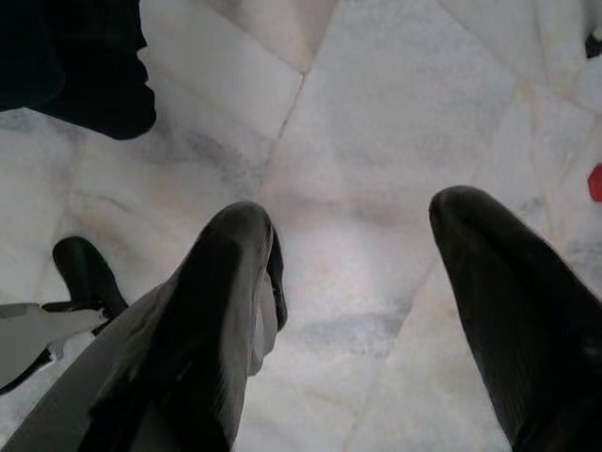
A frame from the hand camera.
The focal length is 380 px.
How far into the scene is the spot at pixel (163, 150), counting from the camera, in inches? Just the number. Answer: 23.0
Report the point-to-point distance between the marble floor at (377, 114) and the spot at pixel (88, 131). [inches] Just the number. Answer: 17.5
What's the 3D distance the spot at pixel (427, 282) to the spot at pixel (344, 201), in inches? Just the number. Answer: 7.8
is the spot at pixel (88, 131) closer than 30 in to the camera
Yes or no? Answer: Yes.
